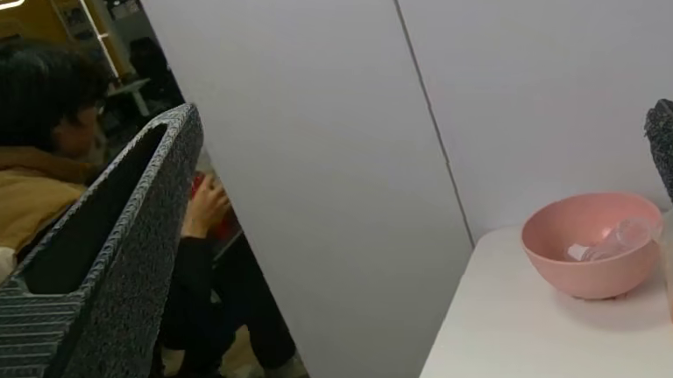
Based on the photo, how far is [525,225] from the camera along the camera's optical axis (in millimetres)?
633

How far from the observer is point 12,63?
106.2 cm

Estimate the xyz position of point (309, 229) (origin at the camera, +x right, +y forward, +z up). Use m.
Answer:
(-0.041, 0.943, -0.065)

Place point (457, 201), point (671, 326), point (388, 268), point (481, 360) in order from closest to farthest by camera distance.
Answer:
point (671, 326) < point (481, 360) < point (457, 201) < point (388, 268)

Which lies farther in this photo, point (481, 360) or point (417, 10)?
point (417, 10)

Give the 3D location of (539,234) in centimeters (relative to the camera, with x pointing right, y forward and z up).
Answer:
(23.8, 65.1, -5.3)

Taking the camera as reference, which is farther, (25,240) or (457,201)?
(25,240)

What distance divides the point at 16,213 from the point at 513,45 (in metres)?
0.865

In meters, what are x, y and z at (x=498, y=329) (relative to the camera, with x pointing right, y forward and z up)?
(0.177, 0.616, -0.152)

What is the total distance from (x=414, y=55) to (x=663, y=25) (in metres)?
0.295

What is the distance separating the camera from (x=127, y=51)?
3.711m

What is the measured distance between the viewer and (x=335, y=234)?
0.927m

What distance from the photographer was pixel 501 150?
0.740 m

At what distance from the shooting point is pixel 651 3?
22.73 inches

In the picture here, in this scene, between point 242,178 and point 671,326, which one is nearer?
point 671,326

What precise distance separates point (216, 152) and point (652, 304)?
26.10 inches

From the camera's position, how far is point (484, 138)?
29.16 inches

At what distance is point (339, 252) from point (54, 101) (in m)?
0.599

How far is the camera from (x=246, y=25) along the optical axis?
794 millimetres

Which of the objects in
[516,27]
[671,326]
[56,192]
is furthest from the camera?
[56,192]

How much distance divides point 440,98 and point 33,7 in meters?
3.694

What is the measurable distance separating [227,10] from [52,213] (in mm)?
488

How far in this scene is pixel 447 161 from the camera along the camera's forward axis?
78.0cm
